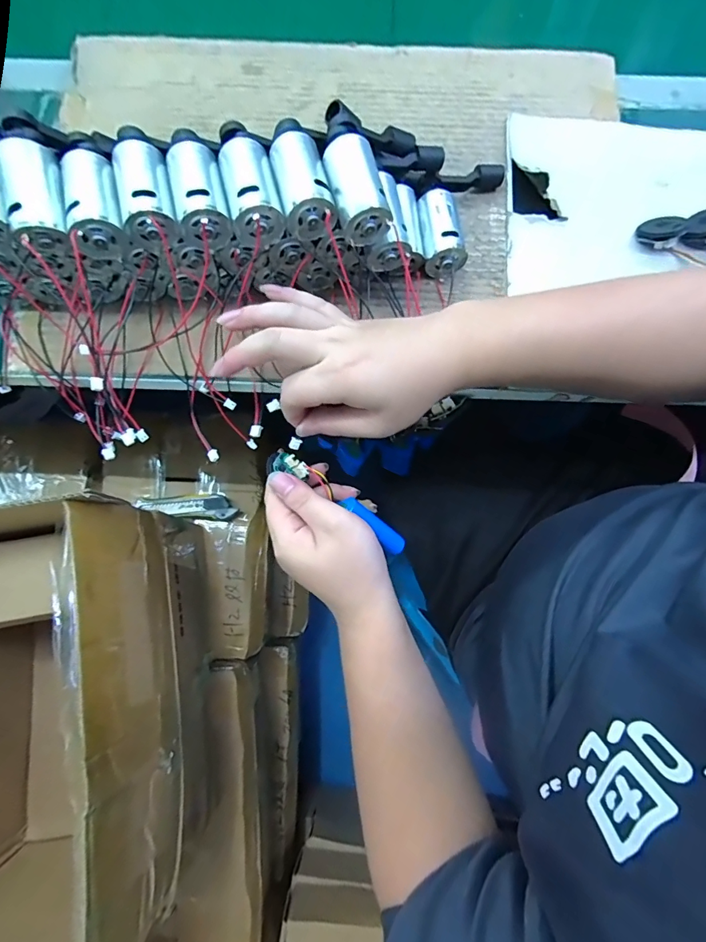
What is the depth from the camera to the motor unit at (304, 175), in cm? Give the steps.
Edges: (280, 121), (315, 246)
Real size across the line of sight ≈ 9.1 cm
Size in pixels = √((315 - 280)² + (246 - 121)²) = 130 px
Focal length ≈ 420 px
Depth = focal length × real size / size in pixels = 420 × 9.1 / 130 = 29.4 cm
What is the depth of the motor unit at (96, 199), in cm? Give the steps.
Edges: (84, 139), (97, 258)
Real size across the line of sight ≈ 8.2 cm
Size in pixels = √((97 - 84)² + (258 - 139)²) = 120 px
Depth = focal length × real size / size in pixels = 420 × 8.2 / 120 = 28.7 cm
